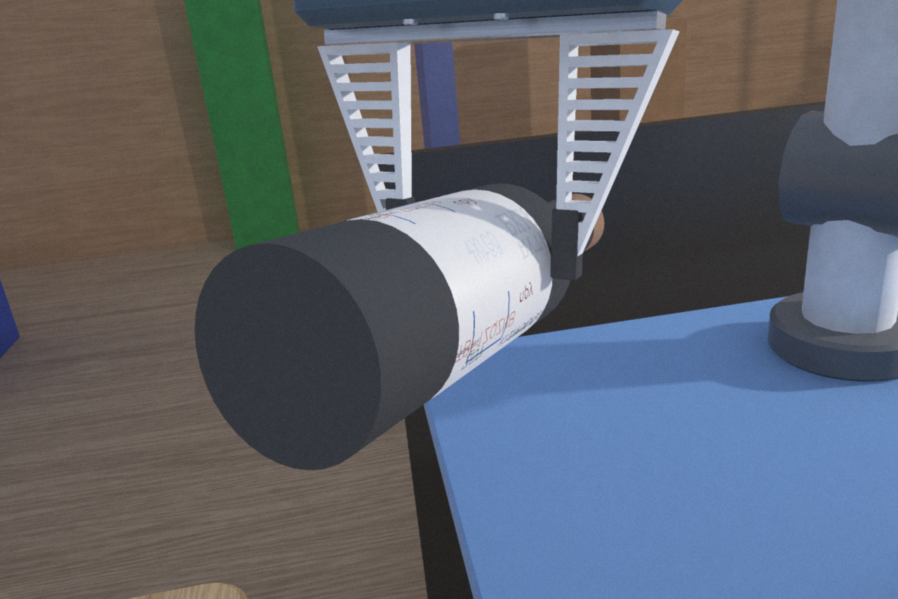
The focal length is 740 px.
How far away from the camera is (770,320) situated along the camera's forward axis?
2.319 feet

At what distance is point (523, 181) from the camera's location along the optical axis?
0.923m

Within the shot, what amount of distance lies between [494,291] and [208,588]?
0.576m

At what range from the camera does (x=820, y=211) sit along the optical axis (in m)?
0.632

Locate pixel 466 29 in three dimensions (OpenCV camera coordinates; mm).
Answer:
(6, -94, 258)

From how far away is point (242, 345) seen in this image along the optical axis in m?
0.193

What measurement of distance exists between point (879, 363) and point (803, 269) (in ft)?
1.420

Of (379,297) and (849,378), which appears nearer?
(379,297)

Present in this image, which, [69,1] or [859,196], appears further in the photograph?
[69,1]

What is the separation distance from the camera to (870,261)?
2.061 feet

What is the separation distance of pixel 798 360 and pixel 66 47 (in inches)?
121.44

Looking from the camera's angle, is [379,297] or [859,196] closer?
[379,297]

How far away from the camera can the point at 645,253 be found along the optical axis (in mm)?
987

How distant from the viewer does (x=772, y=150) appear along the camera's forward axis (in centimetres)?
96.1

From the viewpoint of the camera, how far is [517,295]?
24.3cm

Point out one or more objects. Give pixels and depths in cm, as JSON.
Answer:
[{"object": "bottle", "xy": [371, 317], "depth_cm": 17.4}]

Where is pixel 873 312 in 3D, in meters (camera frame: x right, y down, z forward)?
(0.371, 0.011, 0.646)

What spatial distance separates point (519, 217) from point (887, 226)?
1.573 ft
